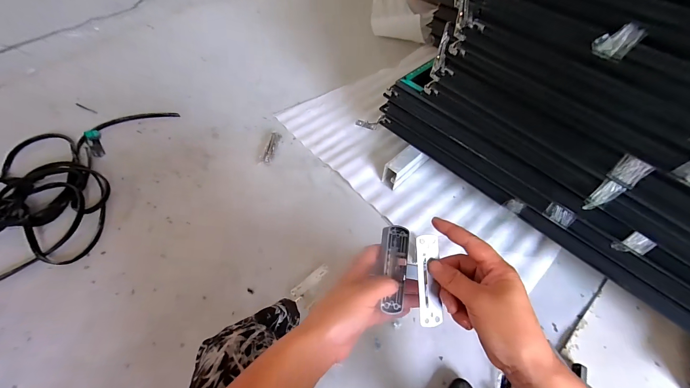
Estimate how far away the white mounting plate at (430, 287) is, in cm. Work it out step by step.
Opposite edges: (426, 234), (432, 327)
True size ≈ 10.0 cm
Size in the image = sqrt((432 - 426)^2 + (327 - 234)^2) = 93 px
Focal length ≈ 290 px
Depth = focal length * true size / size in the image = 290 * 10.0 / 93 = 31.2 cm
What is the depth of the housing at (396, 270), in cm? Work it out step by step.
Opposite edges: (397, 225), (388, 314)
True size ≈ 10.6 cm
Size in the image = sqrt((397 - 388)^2 + (314 - 225)^2) = 89 px
Depth = focal length * true size / size in the image = 290 * 10.6 / 89 = 34.5 cm
